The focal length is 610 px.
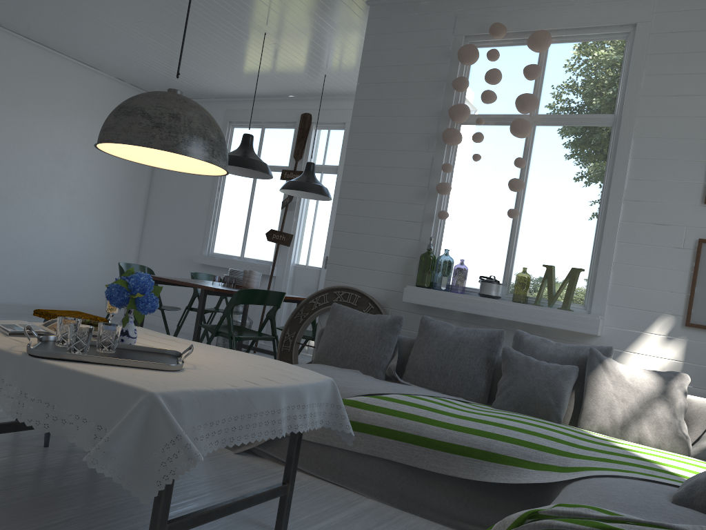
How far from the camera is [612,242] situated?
427 cm

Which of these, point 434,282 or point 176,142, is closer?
point 176,142

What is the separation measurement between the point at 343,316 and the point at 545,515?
2.77 metres

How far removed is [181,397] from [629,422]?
8.60 feet

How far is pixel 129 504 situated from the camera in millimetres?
2813

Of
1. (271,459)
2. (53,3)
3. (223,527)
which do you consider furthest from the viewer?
(53,3)

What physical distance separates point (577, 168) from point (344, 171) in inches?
77.8

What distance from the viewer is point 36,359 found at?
7.39 ft

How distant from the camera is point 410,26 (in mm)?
5250

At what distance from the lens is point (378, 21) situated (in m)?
5.42

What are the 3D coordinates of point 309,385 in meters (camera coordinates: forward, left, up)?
(2.71, 0.19, -0.48)

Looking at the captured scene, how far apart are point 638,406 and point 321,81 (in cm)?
583

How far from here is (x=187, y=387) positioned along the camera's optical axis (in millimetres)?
2176

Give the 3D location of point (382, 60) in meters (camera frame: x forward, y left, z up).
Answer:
(5.36, -0.26, 1.89)

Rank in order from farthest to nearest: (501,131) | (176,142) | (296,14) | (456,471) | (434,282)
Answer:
(434,282)
(296,14)
(501,131)
(456,471)
(176,142)

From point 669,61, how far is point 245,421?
149 inches

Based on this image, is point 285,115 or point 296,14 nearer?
point 296,14

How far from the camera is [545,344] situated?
401cm

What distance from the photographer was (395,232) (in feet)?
16.9

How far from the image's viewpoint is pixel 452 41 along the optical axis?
198 inches

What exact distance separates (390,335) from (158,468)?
8.37 feet

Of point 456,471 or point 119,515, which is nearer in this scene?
point 119,515

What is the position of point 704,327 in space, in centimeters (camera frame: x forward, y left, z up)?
(393, -226, -33)
